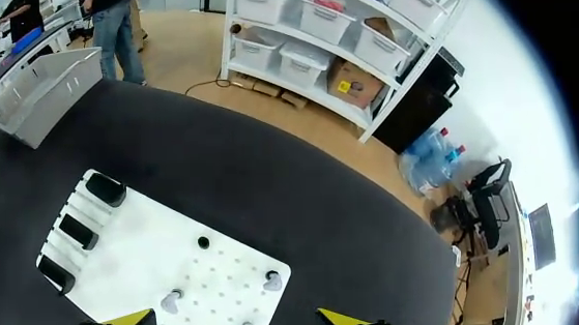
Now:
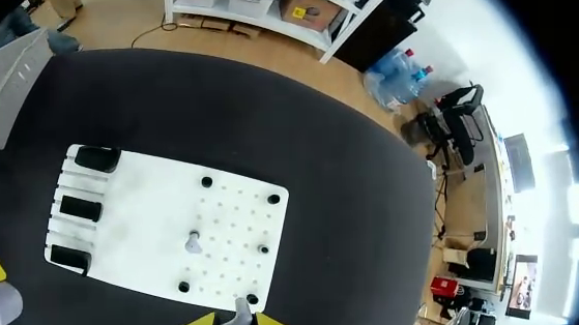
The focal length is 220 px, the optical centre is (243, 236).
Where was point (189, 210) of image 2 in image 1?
[178, 267]
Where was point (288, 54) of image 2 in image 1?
[330, 129]
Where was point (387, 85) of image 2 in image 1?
[421, 167]
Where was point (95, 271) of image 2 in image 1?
[74, 295]
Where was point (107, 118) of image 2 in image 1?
[128, 153]
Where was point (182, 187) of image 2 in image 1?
[178, 242]
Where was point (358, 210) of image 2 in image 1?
[369, 300]
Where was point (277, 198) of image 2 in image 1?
[276, 275]
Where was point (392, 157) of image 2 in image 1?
[415, 242]
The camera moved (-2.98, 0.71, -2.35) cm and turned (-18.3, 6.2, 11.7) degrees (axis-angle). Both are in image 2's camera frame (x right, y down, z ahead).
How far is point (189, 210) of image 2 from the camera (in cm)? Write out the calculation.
In image 1: (178, 267)
Lens distortion: small
With the camera's turn undone = (178, 267) rotated by (18.3, -6.2, -11.7) degrees = (152, 212)
Shift in x = 152 − 189 = -37 px
Pixels from centre = 152 − 243 = -91 px
Depth = (focal length × move right − pixels from centre × move ahead) ÷ shift = (220 × (-2.98) − (-91) × (-2.35)) ÷ (-37) = (-655.6 − 213.85) ÷ (-37) = -869.45 ÷ (-37) = 23.5 cm
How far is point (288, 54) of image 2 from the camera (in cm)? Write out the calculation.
In image 1: (330, 129)
Lens distortion: too large to triangulate
Depth ≈ 107.2 cm
